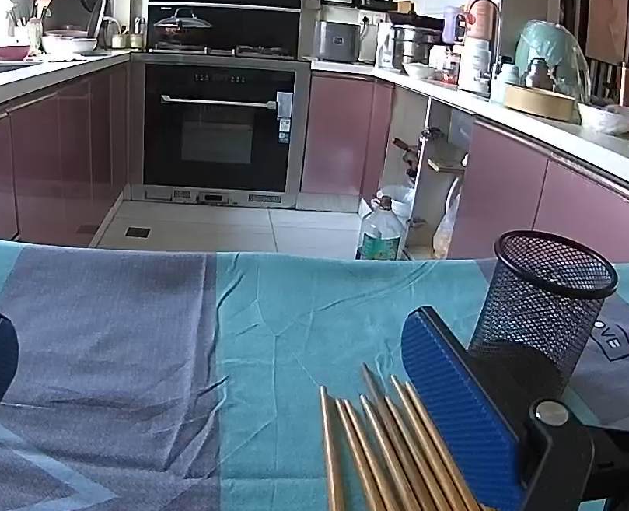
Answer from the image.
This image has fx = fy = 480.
Between the surface at column 508, row 131 and the surface at column 217, row 15, the one that lies farther from the camera is the surface at column 217, row 15.
The camera sees the surface at column 68, row 245 at a depth of 1.41 m.
The distance between the lens and the surface at column 242, row 22 is 2.33 m.
From the camera, the surface at column 385, row 24 is more distant than the surface at column 366, row 446 by 1.93 m.
